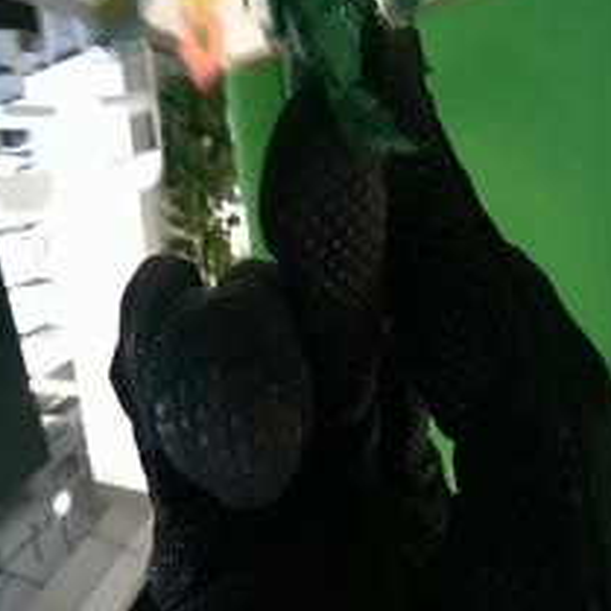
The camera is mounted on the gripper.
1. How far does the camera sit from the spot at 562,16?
99.9 centimetres
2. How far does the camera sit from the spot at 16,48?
160.5 centimetres
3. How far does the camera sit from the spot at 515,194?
112.1 centimetres
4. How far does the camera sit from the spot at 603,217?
106.0 centimetres
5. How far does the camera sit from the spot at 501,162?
111.8 centimetres
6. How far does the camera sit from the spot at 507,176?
112.1 centimetres
